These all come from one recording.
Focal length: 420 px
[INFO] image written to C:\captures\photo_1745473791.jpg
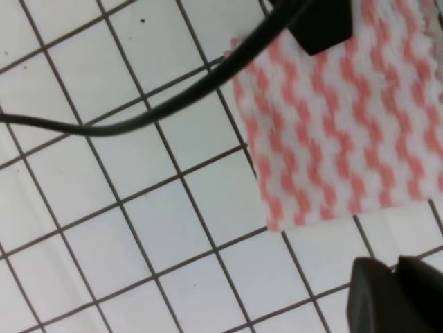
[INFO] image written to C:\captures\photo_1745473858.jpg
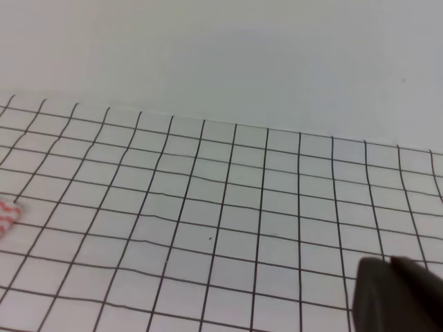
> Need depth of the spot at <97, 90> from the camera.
62.2 centimetres
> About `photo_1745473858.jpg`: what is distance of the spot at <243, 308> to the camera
41.1 centimetres
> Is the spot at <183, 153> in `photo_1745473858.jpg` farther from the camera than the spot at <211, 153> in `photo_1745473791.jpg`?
yes
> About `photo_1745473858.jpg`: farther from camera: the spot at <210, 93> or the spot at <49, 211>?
the spot at <210, 93>
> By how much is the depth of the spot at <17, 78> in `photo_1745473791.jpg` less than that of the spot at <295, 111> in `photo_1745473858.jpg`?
36.7 centimetres
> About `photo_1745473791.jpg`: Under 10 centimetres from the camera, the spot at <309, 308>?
no
